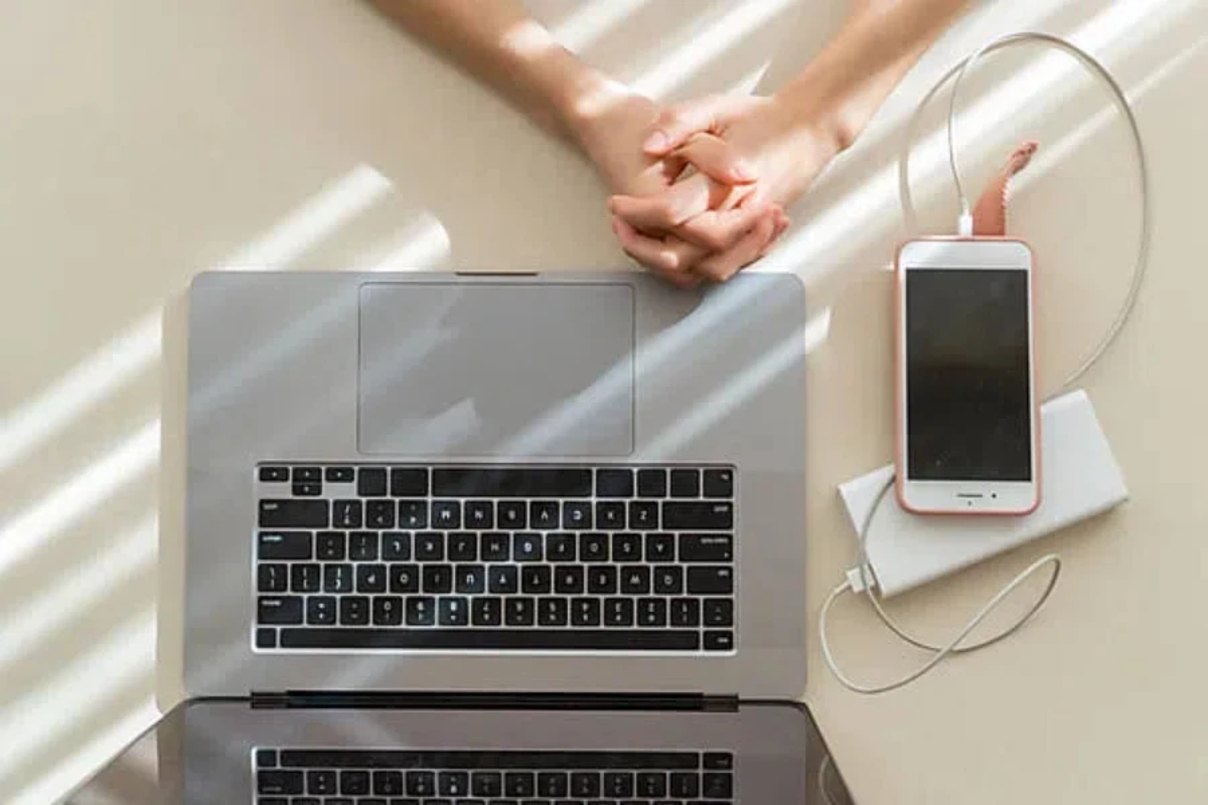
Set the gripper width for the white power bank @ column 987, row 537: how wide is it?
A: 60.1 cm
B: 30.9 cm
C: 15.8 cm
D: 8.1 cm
D: 8.1 cm
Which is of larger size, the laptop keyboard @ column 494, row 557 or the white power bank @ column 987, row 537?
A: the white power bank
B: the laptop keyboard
B: the laptop keyboard
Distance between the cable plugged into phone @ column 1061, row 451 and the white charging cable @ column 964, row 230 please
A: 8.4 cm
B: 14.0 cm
B: 14.0 cm
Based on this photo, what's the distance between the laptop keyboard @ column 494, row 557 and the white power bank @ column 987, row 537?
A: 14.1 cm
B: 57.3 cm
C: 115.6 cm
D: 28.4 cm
D: 28.4 cm
